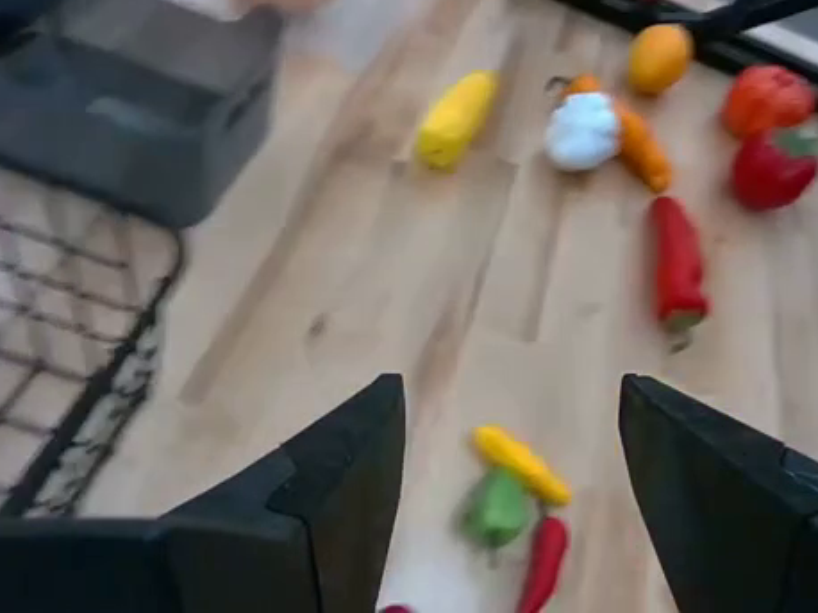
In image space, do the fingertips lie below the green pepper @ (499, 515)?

no

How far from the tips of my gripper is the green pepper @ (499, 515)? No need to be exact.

around 187 millimeters

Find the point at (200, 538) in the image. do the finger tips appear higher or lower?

higher

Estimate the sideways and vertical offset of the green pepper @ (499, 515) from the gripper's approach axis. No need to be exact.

7 millimeters right, 137 millimeters down

